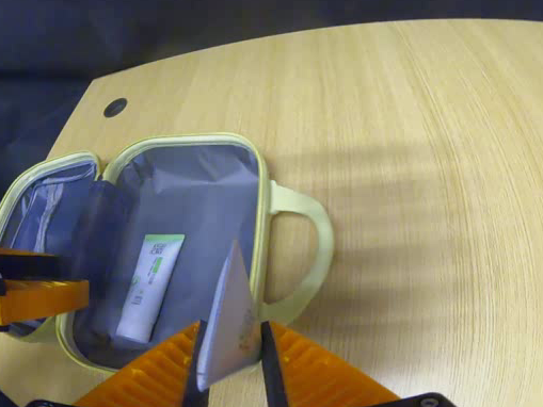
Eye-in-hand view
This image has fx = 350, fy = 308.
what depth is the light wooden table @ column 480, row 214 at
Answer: Somewhere near 342 mm.
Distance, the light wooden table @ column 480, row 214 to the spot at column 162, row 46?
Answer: The distance is about 629 mm.
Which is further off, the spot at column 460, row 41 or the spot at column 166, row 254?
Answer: Probably the spot at column 460, row 41.
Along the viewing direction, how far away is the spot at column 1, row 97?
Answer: Roughly 609 mm from the viewpoint.
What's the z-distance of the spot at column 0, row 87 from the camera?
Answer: The camera is 593 mm from the spot at column 0, row 87.
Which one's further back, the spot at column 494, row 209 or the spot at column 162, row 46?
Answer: The spot at column 162, row 46, by depth.
